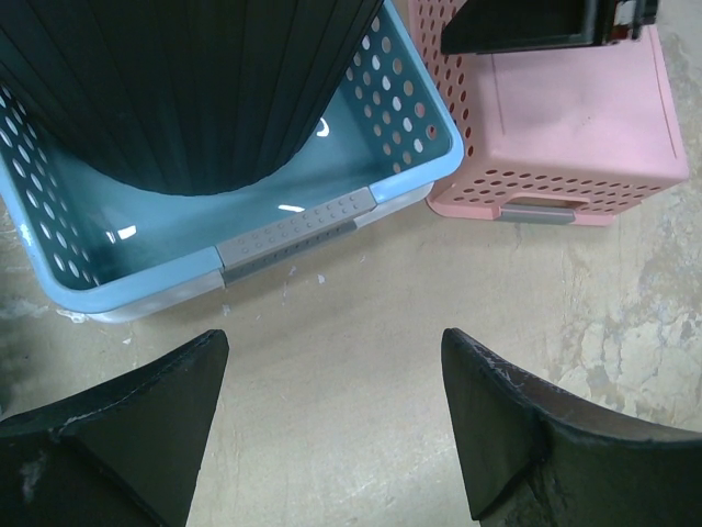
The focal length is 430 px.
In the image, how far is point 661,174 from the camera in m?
0.335

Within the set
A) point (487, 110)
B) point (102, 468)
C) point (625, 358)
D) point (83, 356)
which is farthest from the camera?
point (625, 358)

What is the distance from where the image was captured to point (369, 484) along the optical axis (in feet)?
0.978

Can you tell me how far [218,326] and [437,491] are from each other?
198 mm

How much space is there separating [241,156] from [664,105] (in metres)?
0.352

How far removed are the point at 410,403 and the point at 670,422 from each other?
0.859 ft

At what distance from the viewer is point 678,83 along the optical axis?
1.630 ft

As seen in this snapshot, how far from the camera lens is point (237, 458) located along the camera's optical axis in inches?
10.89

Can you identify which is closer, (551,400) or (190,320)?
(551,400)

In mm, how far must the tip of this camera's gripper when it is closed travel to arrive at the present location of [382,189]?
94

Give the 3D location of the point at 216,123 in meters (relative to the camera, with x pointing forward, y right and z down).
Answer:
(0.177, -0.058, -0.060)

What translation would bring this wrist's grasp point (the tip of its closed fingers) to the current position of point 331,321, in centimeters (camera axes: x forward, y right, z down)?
(16.6, -1.0, 1.5)

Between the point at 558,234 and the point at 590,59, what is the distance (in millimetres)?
147

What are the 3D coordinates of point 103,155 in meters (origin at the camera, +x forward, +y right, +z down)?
(0.210, -0.125, -0.056)

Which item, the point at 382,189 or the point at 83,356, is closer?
the point at 382,189

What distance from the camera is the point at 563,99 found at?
315 millimetres

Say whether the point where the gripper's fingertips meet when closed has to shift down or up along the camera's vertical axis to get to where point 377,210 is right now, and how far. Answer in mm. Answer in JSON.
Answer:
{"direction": "up", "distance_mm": 55}

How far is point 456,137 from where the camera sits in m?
0.234

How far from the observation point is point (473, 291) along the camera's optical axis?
0.355 m

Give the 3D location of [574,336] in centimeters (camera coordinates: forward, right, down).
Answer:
(37.7, 19.4, 6.1)

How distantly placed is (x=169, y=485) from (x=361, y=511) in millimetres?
229

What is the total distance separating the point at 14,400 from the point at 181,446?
21.3 centimetres

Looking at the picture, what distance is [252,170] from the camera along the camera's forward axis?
0.247m

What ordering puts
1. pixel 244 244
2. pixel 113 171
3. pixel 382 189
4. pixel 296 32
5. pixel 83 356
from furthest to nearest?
pixel 83 356
pixel 113 171
pixel 382 189
pixel 244 244
pixel 296 32

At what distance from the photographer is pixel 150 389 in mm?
91

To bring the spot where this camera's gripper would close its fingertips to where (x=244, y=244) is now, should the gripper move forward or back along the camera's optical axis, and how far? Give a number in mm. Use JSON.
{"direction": "forward", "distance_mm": 40}

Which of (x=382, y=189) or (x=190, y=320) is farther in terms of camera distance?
(x=190, y=320)
